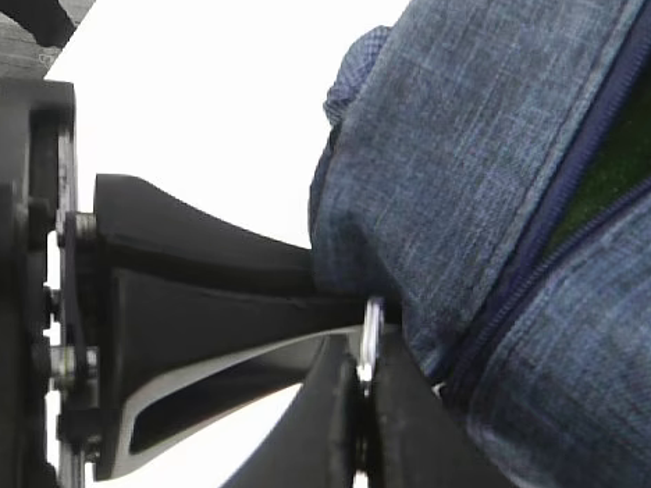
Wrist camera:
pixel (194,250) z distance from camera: 139 millimeters
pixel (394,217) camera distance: 125 millimeters
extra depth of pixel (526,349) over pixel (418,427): 21 millimeters
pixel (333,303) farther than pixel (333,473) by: 60 millimeters
